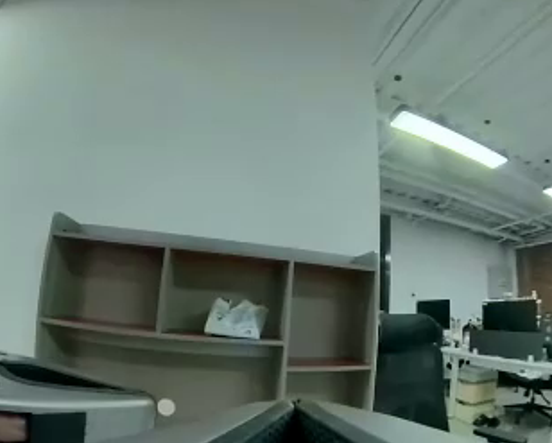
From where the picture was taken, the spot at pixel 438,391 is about ninety-seven centimetres away.
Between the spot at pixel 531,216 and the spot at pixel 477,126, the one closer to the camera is the spot at pixel 477,126.
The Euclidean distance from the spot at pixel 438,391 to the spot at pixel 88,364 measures one hundred forty centimetres.
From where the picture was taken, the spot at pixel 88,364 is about sixty-two centimetres away.
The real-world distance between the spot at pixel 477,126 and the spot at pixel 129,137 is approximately two hundred eighty-two centimetres.
